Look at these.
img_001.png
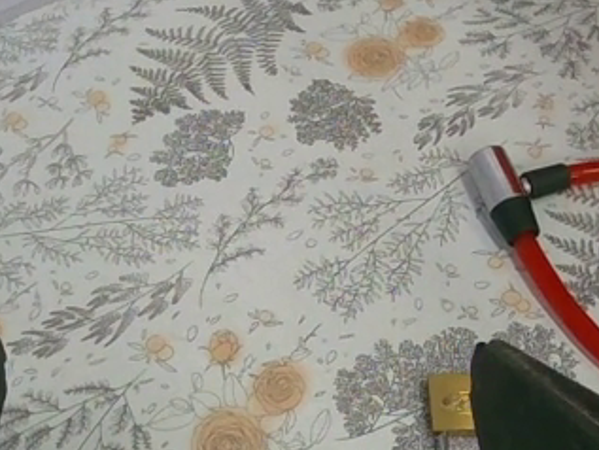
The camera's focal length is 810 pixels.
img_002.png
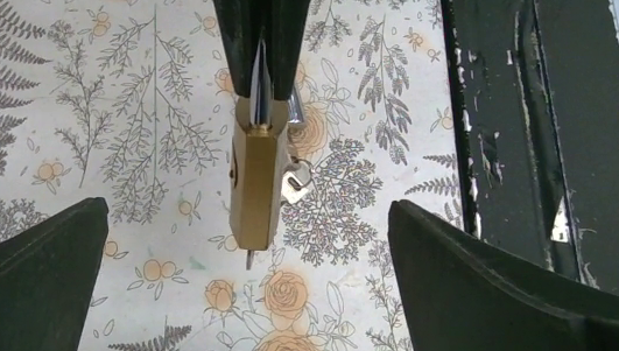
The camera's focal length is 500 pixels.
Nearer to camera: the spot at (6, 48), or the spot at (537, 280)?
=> spot at (537, 280)
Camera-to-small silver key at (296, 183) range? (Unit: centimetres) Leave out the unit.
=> 32.4
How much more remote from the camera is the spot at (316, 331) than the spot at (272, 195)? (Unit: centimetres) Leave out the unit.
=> 15.6
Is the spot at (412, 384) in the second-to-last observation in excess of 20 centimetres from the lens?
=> Yes
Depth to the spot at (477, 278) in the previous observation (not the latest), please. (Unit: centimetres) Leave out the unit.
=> 47.3
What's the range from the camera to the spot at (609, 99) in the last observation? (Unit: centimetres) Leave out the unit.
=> 36.6
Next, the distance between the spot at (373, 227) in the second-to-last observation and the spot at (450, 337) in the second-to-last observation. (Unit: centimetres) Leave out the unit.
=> 8.2
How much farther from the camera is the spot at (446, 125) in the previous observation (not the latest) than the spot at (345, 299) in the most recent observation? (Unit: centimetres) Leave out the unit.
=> 22.0
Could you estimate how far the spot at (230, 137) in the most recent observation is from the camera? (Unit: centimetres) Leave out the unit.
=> 32.8
